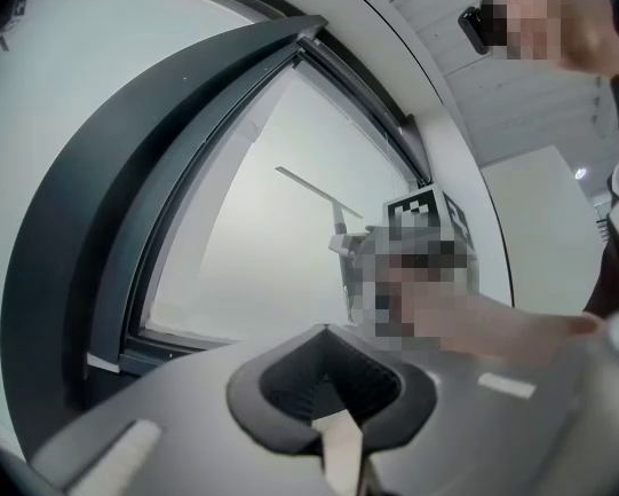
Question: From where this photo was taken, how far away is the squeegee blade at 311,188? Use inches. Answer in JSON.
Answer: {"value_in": 14.5}

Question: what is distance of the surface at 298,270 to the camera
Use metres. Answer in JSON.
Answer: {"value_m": 0.311}

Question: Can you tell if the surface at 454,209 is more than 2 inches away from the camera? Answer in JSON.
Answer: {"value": true}

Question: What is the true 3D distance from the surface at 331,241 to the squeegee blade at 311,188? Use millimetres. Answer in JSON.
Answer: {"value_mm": 158}

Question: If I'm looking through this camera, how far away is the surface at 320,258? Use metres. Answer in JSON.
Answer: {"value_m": 0.348}

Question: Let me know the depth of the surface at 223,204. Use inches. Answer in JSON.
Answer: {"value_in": 9.9}

